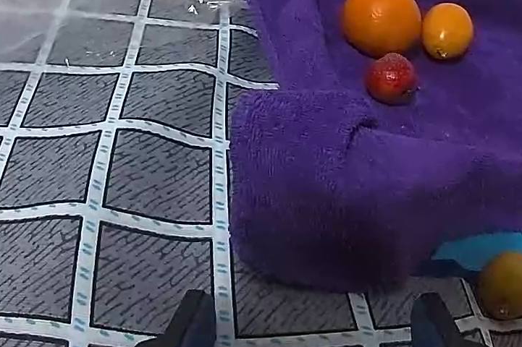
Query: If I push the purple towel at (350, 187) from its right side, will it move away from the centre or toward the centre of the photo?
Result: Toward the centre.
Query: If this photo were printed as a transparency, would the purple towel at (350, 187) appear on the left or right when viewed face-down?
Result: Left.
